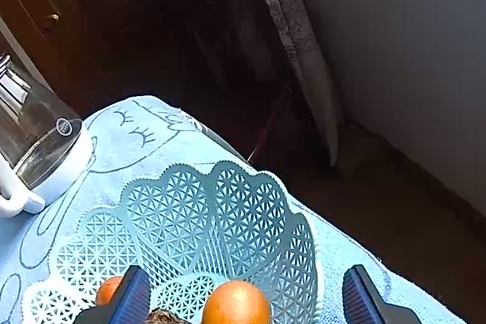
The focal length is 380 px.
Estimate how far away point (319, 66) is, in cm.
107.6
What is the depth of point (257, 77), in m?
1.208
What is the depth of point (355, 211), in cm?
110.1
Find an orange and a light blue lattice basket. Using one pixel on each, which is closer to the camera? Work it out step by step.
Orange: at (238, 311), depth ≈ 18.2 cm
Light blue lattice basket: at (197, 230), depth ≈ 26.5 cm
Compare the depths: 18.2 < 26.5
Closer: orange
